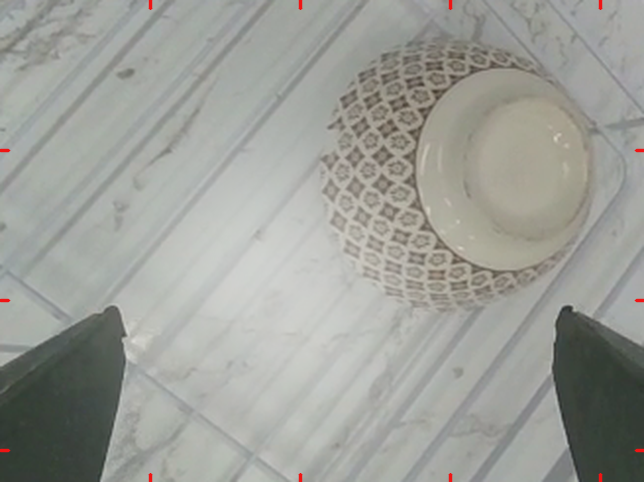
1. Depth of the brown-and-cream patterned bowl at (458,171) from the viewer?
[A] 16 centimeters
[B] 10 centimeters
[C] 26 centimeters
[C]
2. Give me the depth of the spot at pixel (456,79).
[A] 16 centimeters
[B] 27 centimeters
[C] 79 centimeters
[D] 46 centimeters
[B]
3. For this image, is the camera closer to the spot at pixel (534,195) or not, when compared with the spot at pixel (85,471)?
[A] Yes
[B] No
[B]
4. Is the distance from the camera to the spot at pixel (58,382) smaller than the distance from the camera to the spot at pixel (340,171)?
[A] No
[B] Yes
[B]
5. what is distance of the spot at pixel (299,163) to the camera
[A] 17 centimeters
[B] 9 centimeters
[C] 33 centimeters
[C]
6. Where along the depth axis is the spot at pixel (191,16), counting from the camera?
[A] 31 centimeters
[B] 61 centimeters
[A]
